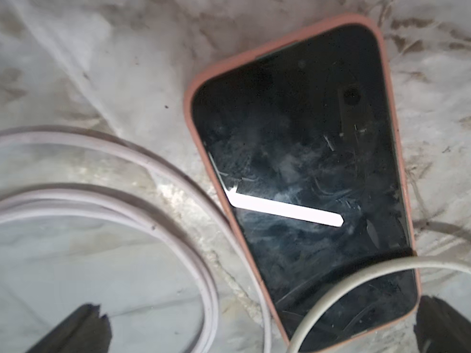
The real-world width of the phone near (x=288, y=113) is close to 7.3 centimeters.
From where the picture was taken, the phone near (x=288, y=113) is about 11.6 centimeters away.
